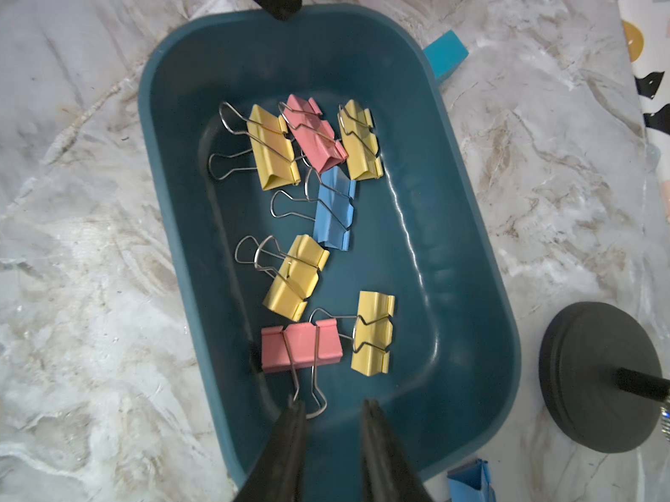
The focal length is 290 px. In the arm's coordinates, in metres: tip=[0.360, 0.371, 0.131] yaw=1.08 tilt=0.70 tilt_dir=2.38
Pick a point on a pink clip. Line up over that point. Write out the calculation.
Pink clip: pixel (303, 347)
Going straight down, the gripper lands at: (304, 368)
Offset right in the image ≈ -0.001 m
Offset up in the image ≈ 0.012 m
Image right, in the arm's axes = (cos(yaw), sin(yaw)) = (cos(1.08), sin(1.08)) = (0.471, 0.882)
Image up, in the arm's axes = (-sin(yaw), cos(yaw)) = (-0.882, 0.471)
Move = offset right × image right + offset up × image up = -0.001 × (0.471, 0.882) + 0.012 × (-0.882, 0.471) = (-0.011, 0.005) m
Target = tip + move = (0.360, 0.371) + (-0.011, 0.005) = (0.349, 0.376) m
Length of the move = √((-0.011)² + 0.005²) = 0.012 m
Lined up before moving (within 0.02 m)? 0.012 < 0.02, so yes
